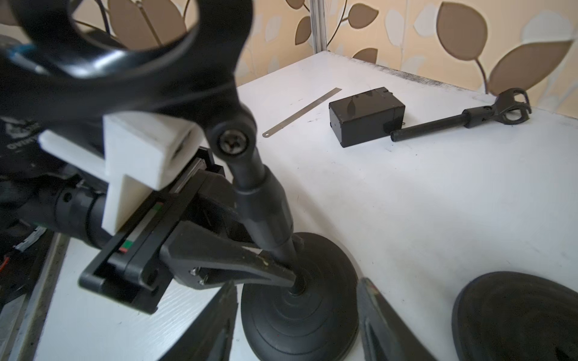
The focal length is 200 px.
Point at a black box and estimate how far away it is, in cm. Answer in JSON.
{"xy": [366, 115], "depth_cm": 30.7}
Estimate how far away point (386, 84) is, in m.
0.455
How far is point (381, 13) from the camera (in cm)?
48.1
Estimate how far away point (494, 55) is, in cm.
34.7
